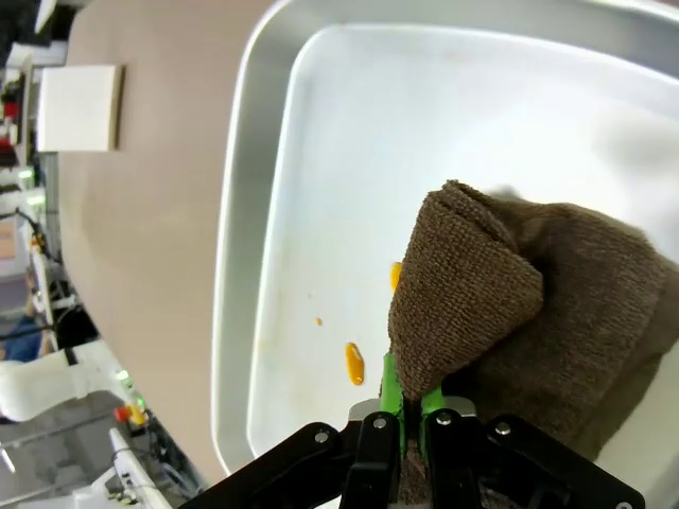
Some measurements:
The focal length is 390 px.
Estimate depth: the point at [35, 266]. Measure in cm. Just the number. 194.9
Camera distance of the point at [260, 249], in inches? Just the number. 9.3
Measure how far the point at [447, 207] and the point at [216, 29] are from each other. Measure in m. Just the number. 0.229
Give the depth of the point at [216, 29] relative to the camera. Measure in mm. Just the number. 237
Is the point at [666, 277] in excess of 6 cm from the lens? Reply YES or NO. YES
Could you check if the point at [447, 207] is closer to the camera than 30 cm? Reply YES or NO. YES
